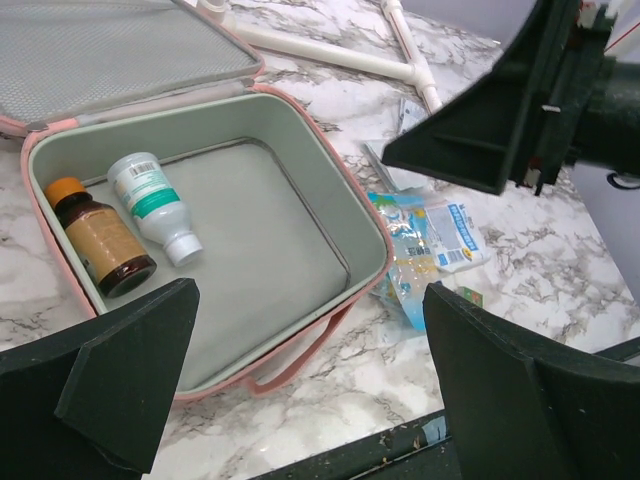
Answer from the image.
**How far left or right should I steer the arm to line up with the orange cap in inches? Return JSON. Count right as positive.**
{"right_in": -7.8}

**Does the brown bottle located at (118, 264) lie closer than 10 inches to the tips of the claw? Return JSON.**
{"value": true}

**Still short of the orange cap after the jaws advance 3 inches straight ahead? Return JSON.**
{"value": true}

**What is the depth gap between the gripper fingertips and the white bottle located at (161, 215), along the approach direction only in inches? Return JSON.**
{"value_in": 5.8}

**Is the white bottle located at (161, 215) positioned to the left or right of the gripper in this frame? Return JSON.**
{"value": "left"}

